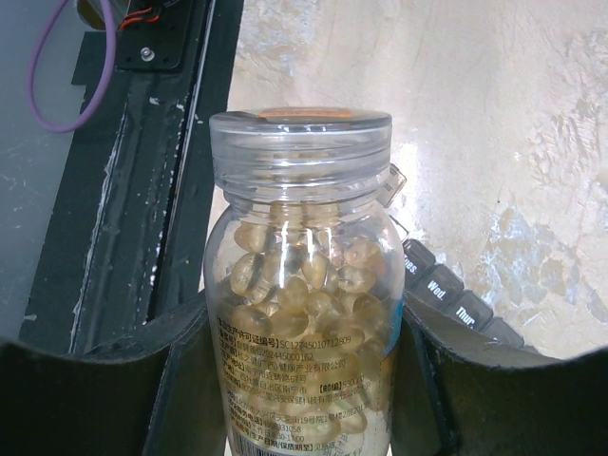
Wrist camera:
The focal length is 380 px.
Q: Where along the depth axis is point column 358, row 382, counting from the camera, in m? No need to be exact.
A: Roughly 0.08 meters
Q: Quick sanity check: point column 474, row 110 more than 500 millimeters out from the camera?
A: No
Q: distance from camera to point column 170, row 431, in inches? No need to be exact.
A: Roughly 3 inches
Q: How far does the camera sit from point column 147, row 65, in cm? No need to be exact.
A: Roughly 38 centimeters
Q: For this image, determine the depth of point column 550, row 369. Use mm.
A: Roughly 43 millimeters
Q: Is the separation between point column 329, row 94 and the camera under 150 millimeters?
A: No
